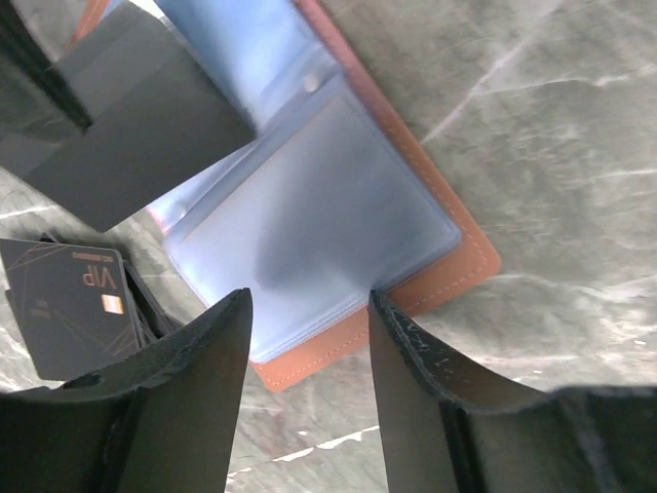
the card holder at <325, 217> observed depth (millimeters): 147
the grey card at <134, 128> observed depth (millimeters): 148
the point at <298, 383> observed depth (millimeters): 182
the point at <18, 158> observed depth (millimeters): 152
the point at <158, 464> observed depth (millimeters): 69
